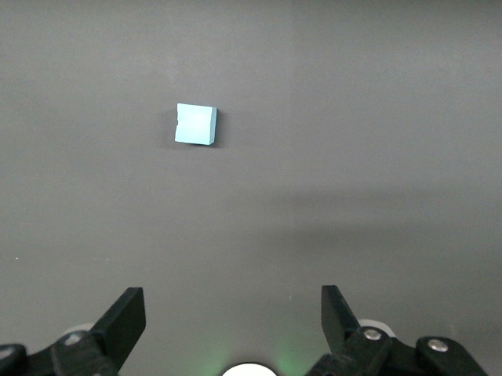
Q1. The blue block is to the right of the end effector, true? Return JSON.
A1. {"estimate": false}

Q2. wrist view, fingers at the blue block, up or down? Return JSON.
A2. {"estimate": "up"}

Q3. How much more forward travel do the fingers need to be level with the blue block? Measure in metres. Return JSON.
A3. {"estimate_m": 0.358}

